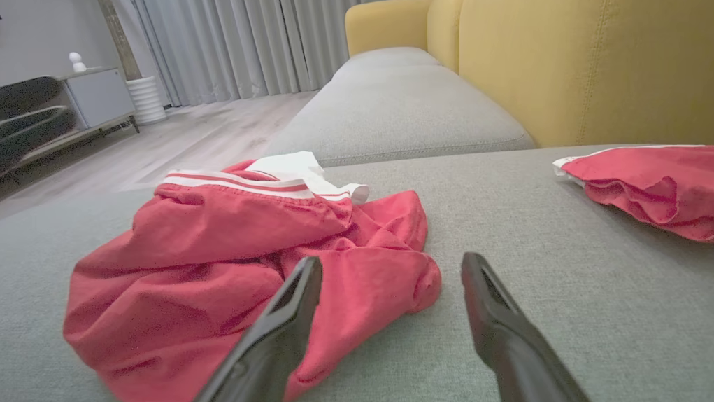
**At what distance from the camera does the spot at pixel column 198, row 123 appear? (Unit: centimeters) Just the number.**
299.4

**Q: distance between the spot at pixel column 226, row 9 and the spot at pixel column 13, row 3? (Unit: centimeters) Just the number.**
161.1

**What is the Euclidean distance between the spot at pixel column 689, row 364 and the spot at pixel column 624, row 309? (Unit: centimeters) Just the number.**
4.2

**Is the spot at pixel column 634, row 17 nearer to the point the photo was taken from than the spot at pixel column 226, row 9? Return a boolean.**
true

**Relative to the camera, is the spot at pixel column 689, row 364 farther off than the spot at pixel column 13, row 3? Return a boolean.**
false

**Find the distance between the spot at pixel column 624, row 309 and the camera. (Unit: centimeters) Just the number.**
18.9

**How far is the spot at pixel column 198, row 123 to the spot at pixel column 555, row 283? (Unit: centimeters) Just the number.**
318.7

